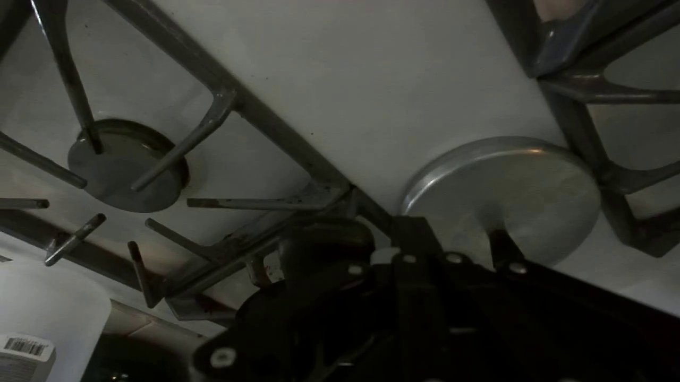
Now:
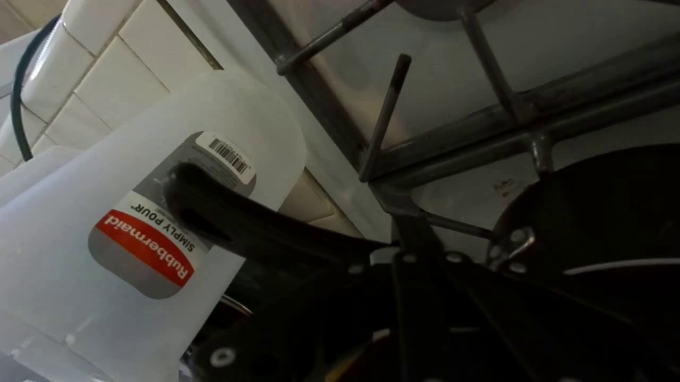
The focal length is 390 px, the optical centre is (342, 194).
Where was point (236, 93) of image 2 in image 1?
[24, 277]
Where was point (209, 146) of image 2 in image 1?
[4, 348]
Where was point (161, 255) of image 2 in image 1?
out of view
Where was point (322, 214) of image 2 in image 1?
[141, 325]
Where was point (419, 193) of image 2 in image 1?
[209, 291]
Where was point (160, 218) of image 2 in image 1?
out of view
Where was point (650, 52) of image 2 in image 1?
[277, 212]
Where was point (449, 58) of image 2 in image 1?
[175, 222]
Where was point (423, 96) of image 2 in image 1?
[173, 242]
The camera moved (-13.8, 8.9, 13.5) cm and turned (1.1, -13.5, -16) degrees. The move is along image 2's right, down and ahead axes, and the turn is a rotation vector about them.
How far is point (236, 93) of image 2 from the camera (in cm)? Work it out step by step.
Same point in image 1: (24, 277)
Lens distortion: small
Corrected for the turn = (24, 277) rotated by (-1.1, 13.5, 16) degrees = (144, 206)
Parallax in y = 206 - 93 = 113 px
Pixels from centre = 206 - 194 = 12 px
Depth = (focal length * move down - pixels from centre * move ahead) / parallax = (390 * 8.9 - 12 * 13.5) / 113 = (3471 - 162) / 113 = 3309 / 113 = 29.3 cm
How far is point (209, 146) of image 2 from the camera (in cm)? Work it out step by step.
Same point in image 1: (4, 348)
Lens distortion: small
Corrected for the turn = (4, 348) rotated by (-1.1, 13.5, 16) degrees = (114, 259)
Parallax in y = 259 - 146 = 113 px
Pixels from centre = 259 - 194 = 65 px
Depth = (focal length * move down - pixels from centre * move ahead) / parallax = (390 * 8.9 - 65 * 13.5) / 113 = (3471 - 877.5) / 113 = 2593.5 / 113 = 23.0 cm
